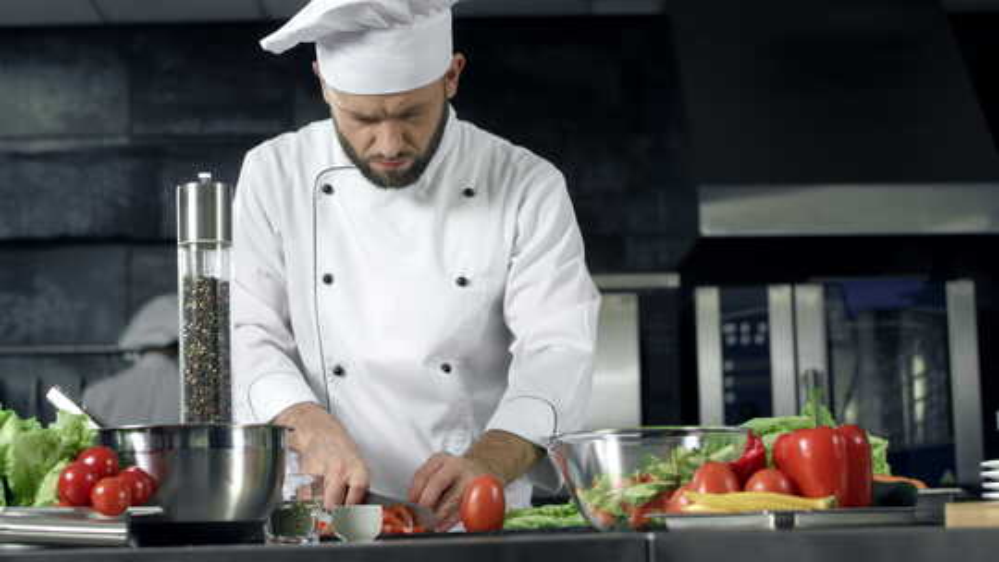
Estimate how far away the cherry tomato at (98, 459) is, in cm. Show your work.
Opposite edges: (76, 460), (119, 460)
Real size: about 3.9 cm
Size in the image = 119 - 76 = 43 px
Focal length: about 1450 px
Distance = focal length * real size / size in the image = 1450 * 3.9 / 43 = 131.5 cm
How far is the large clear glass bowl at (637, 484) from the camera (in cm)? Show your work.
Opposite edges: (548, 453), (749, 442)
Real size: about 19.2 cm
Size in the image = sqrt((749 - 548)^2 + (453 - 442)^2) = 201 px
Distance = focal length * real size / size in the image = 1450 * 19.2 / 201 = 138.5 cm
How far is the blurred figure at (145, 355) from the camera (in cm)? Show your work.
Opposite edges: (154, 297), (154, 424)
Real size: about 36.7 cm
Size in the image = 424 - 297 = 127 px
Distance = focal length * real size / size in the image = 1450 * 36.7 / 127 = 419.0 cm
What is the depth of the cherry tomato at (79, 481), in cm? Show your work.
Opposite edges: (76, 461), (76, 507)
Real size: about 4.1 cm
Size in the image = 507 - 461 = 46 px
Distance = focal length * real size / size in the image = 1450 * 4.1 / 46 = 129.2 cm
